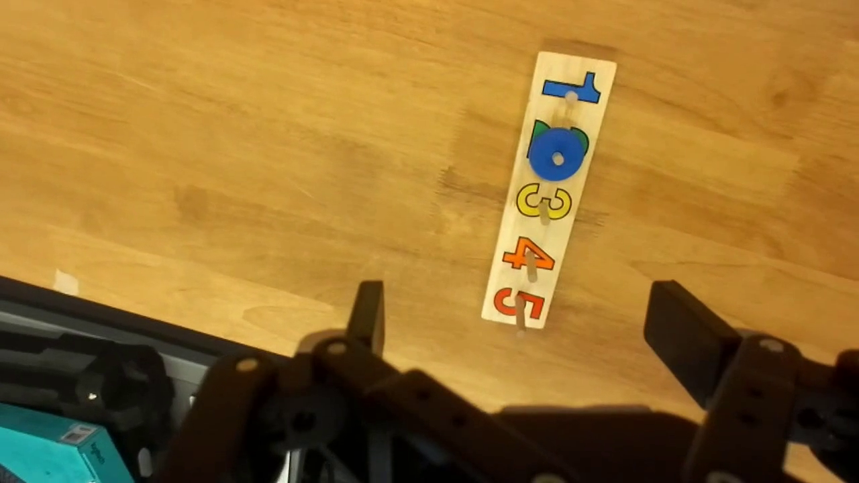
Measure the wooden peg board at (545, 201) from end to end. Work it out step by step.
Actual size ≈ 19.1 cm
Opposite edges: (523, 300), (578, 57)
Apparent size = √((578 - 523)² + (300 - 57)²) = 249 px
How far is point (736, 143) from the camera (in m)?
0.346
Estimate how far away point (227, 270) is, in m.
0.442
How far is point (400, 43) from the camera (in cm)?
35.0
